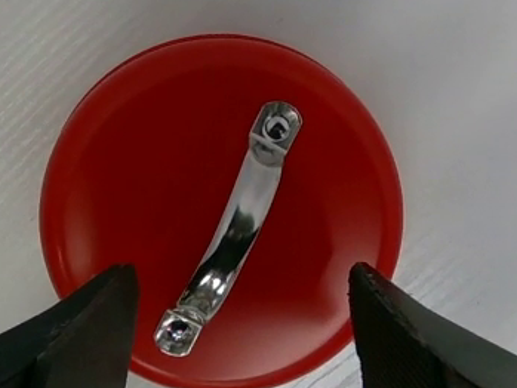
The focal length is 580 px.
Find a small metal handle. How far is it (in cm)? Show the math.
Pixel: (277, 125)
Opposite edges: (172, 355), (290, 106)
Span in the image = √((290 − 172)² + (355 − 106)²) = 276 px
Actual span ≈ 7.7 cm
Distance = focal length × actual span / span in the image = 580 × 7.7 / 276 = 16.2 cm
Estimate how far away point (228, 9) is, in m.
0.170
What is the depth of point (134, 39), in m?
0.171
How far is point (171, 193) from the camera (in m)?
0.157
